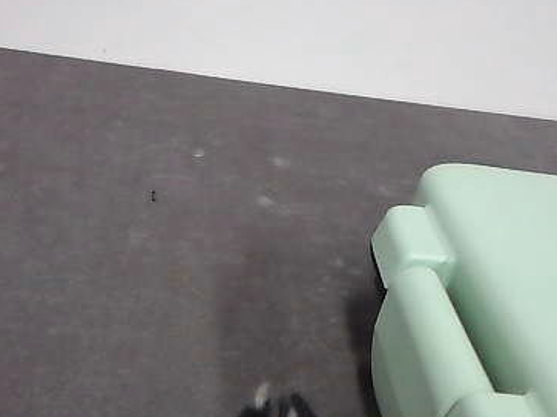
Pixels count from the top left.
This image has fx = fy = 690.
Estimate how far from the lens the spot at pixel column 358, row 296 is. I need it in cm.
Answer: From the viewpoint of this photo, the spot at pixel column 358, row 296 is 39.1cm away.
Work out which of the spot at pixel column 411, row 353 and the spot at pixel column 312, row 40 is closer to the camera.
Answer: Between the spot at pixel column 411, row 353 and the spot at pixel column 312, row 40, the lens is nearest to the spot at pixel column 411, row 353.
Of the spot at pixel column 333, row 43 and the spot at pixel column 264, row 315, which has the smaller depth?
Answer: Checking the spot at pixel column 333, row 43 against the spot at pixel column 264, row 315, the one with less depth is the spot at pixel column 264, row 315.
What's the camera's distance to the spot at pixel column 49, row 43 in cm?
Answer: The z-distance from the camera to the spot at pixel column 49, row 43 is 68.2cm.
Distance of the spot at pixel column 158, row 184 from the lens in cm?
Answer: In this image, the depth of the spot at pixel column 158, row 184 is roughly 47.4cm.
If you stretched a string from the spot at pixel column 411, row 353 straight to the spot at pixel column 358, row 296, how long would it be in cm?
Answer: The actual distance between the spot at pixel column 411, row 353 and the spot at pixel column 358, row 296 is close to 13.9cm.
